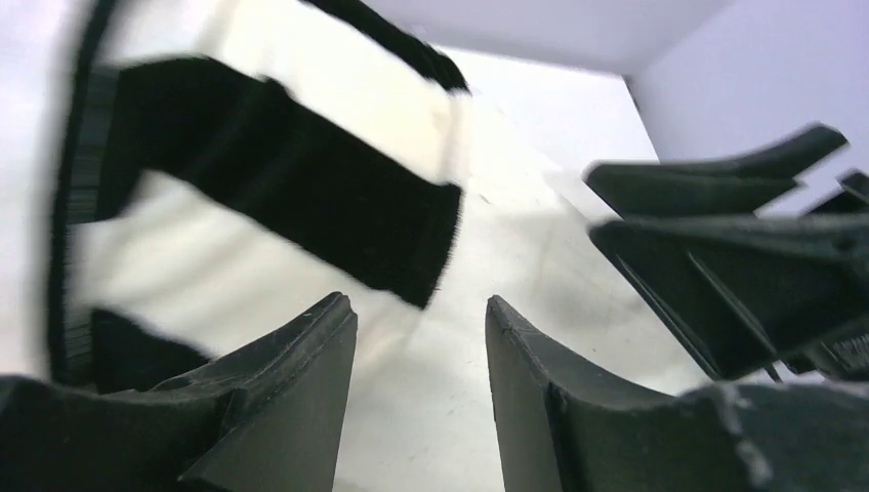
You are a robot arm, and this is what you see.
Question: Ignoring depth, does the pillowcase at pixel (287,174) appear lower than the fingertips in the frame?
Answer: no

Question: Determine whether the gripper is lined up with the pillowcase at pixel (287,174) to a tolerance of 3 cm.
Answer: no

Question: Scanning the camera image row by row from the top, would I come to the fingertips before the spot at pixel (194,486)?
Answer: yes

